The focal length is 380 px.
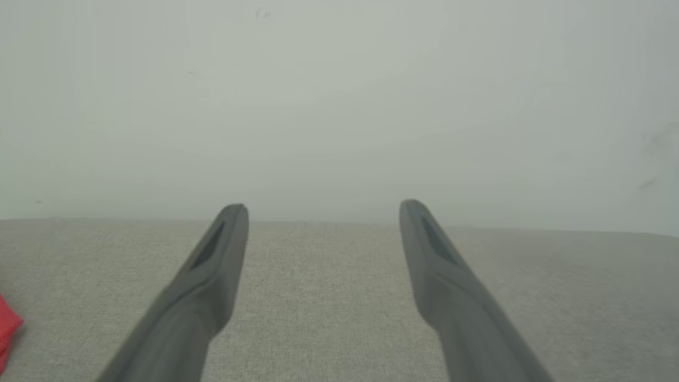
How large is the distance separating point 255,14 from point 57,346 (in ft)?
1.539

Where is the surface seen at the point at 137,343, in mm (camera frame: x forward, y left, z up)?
(65, 35, -26)

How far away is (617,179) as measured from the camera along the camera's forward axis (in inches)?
28.41

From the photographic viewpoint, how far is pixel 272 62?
0.576m

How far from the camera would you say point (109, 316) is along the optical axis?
12.27 inches

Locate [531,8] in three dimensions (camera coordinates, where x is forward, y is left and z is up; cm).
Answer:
(58.1, -30.1, 28.6)

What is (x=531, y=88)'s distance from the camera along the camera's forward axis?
2.075 ft

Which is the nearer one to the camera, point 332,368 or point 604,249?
point 332,368

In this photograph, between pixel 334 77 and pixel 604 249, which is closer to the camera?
pixel 604 249

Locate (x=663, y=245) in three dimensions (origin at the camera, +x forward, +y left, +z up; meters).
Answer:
(0.540, -0.476, -0.081)

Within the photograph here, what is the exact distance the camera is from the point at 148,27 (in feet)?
1.771

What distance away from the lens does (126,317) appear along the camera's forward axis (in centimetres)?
31.2

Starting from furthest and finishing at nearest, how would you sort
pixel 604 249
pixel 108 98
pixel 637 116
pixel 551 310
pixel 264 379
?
pixel 637 116 > pixel 108 98 > pixel 604 249 > pixel 551 310 > pixel 264 379

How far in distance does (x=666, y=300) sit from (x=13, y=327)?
2.007 feet

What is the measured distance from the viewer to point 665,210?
76.5cm

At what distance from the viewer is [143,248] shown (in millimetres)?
414

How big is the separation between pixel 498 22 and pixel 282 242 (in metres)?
0.474

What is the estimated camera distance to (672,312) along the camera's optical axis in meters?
0.381

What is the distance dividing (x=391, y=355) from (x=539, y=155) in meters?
0.539

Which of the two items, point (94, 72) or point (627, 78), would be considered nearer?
point (94, 72)

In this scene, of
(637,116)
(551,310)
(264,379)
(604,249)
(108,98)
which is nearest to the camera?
(264,379)

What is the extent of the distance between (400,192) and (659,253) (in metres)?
0.385

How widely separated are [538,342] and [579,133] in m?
0.497
